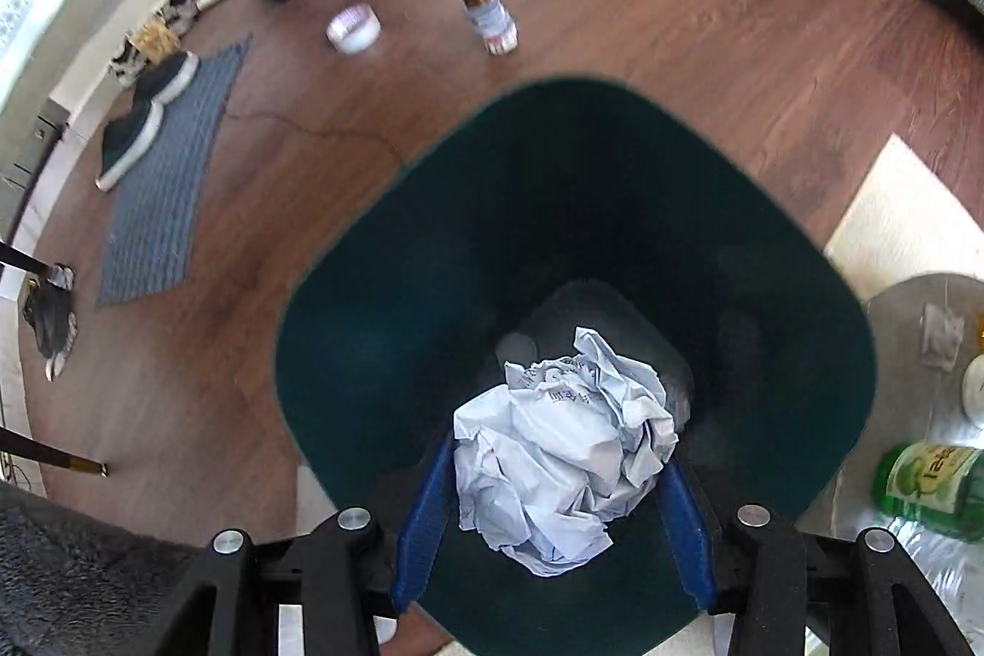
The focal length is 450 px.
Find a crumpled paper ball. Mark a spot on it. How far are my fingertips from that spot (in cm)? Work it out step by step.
Where the fingertips would meet: at (556, 437), depth ≈ 12.9 cm
Crumpled paper ball: at (565, 458), depth ≈ 9.3 cm
Ahead = object depth − fingertip depth = 9.3 − 12.9 = -3.6 cm
Right of the fingertips ≈ 0.2 cm
Down from the fingertips ≈ -0.6 cm
Distance = √(ahead² + right² + down²) = √((-3.6)² + 0.2² + (-0.6)²) = 3.7 cm
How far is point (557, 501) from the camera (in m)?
0.089
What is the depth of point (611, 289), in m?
0.441
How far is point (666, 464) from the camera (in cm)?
9.8
